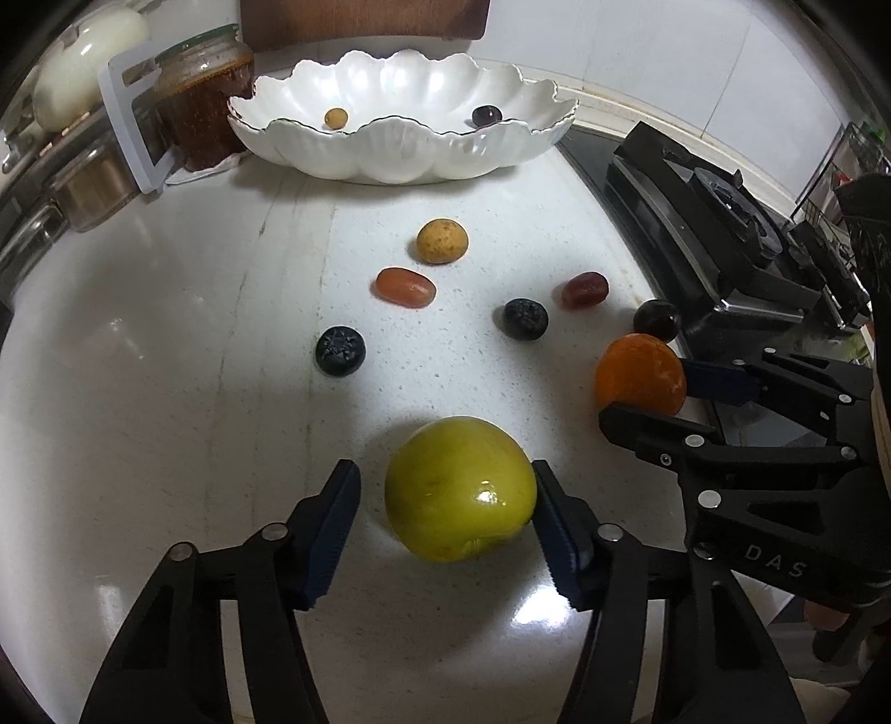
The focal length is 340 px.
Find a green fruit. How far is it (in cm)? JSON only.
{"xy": [459, 488], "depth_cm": 8.6}
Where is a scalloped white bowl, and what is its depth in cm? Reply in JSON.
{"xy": [410, 106], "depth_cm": 28.2}
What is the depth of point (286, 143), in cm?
14.6
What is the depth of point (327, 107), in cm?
25.3
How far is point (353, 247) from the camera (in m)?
0.185
